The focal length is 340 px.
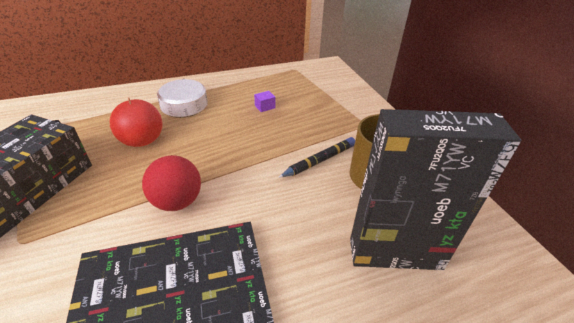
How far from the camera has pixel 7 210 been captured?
0.400m

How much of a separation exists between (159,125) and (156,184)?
0.160 meters

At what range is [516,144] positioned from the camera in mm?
264

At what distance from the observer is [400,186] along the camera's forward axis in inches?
11.77

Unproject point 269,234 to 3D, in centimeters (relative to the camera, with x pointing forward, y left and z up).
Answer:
(41.6, 2.2, -8.9)

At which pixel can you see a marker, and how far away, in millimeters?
(318,157), 506 millimeters

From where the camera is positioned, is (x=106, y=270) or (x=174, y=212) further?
(x=174, y=212)

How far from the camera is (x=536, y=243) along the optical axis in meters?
0.414

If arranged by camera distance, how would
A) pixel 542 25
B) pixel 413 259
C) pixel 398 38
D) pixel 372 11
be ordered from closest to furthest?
1. pixel 413 259
2. pixel 542 25
3. pixel 372 11
4. pixel 398 38

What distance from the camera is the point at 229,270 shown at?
14.32 inches

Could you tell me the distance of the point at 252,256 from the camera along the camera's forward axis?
0.377 meters

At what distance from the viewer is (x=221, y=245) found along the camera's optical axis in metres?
0.388

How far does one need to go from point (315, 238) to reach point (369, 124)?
0.182 m

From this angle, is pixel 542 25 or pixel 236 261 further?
pixel 542 25

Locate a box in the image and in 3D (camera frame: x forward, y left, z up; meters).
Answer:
[426, 185], at (0.297, -0.123, -0.021)

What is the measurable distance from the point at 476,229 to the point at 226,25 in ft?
2.583

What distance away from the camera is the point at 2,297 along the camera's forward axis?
0.348 metres

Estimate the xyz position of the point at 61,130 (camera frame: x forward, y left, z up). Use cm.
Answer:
(44.7, 29.7, 4.1)

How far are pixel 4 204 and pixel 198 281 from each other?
252 mm

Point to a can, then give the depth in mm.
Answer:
(182, 98), 583 mm

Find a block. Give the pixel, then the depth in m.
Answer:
(264,101), 0.608 m
